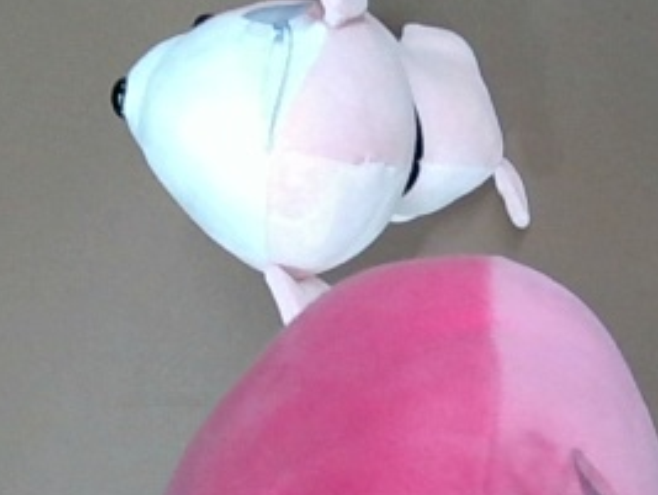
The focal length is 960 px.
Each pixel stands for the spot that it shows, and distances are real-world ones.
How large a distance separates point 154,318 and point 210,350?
1.43 inches

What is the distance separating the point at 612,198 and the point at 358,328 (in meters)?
0.353

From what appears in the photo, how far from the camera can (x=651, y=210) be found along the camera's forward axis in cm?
49.7

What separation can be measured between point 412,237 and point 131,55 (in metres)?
0.174

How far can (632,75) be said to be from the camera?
1.586 feet

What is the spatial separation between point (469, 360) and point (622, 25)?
1.179 ft

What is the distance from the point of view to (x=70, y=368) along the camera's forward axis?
0.570 metres

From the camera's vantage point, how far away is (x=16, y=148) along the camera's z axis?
0.544 meters

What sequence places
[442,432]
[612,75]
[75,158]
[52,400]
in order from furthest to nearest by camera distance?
[52,400]
[75,158]
[612,75]
[442,432]

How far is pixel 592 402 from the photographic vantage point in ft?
0.572

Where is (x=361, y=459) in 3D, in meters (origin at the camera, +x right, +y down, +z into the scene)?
(0.005, 0.035, 0.156)

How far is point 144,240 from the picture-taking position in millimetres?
544

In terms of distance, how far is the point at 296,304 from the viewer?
38.4 centimetres

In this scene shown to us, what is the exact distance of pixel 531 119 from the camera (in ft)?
1.629

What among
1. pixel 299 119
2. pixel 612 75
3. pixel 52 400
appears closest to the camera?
pixel 299 119

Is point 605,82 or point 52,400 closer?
point 605,82

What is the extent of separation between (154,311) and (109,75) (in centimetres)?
13.0

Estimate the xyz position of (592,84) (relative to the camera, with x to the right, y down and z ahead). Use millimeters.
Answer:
(135, -83, 488)

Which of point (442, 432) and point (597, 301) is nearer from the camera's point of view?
point (442, 432)

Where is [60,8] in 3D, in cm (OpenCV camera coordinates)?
(-13.6, -12.1, 52.2)

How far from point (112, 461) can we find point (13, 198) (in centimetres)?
16.4

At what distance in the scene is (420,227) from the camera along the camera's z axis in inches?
20.18

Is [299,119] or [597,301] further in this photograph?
[597,301]
